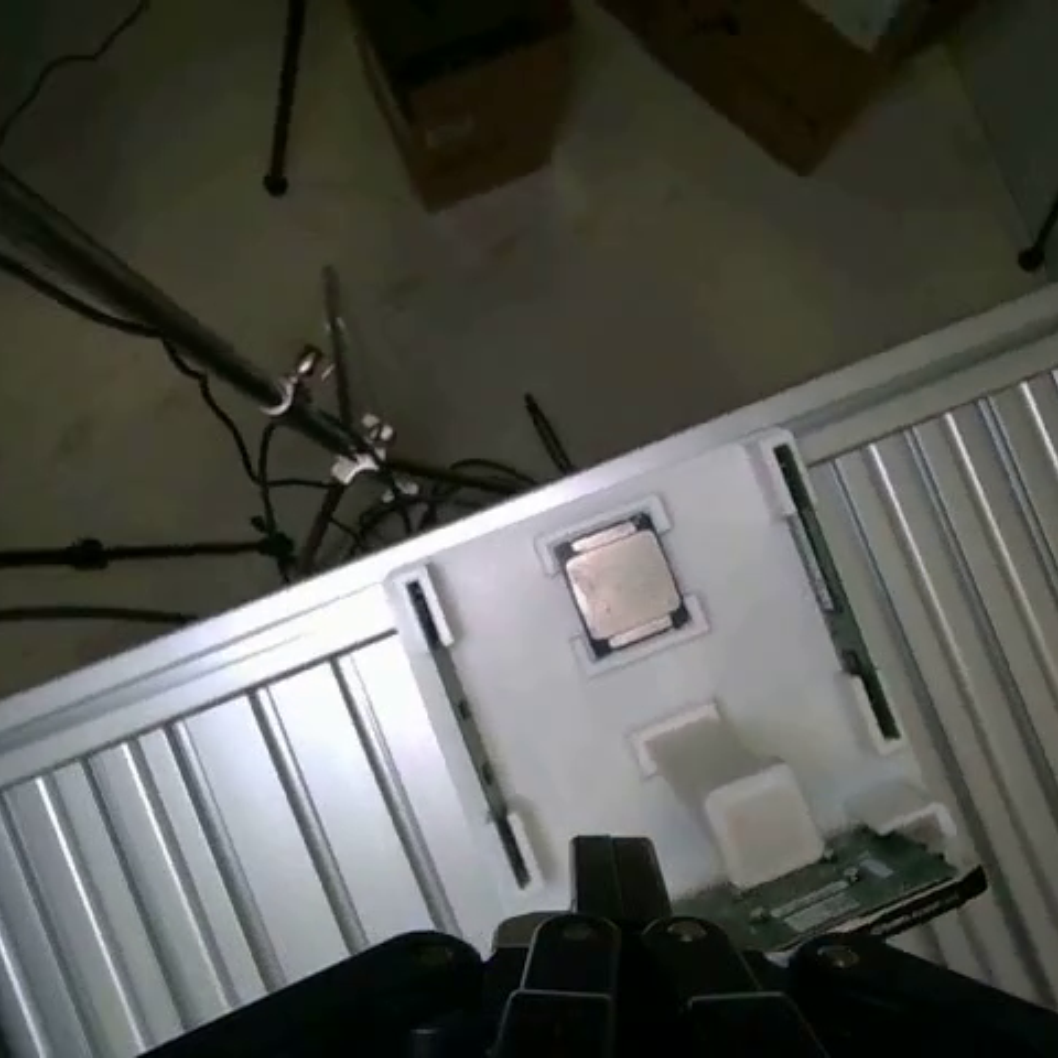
Which direction should the white block seen at (757,821) be pushed, away from the camera or toward the camera, so it ends up the same distance from the lens as the processor chip seen at (613,583)?
away from the camera
Is the white block seen at (757,821)'s pixel x-coordinate less than half the image width?
no
Turn the picture a quarter turn counterclockwise: would the ram seen at (851,893) be above or below the processor chip seen at (613,583)?
above
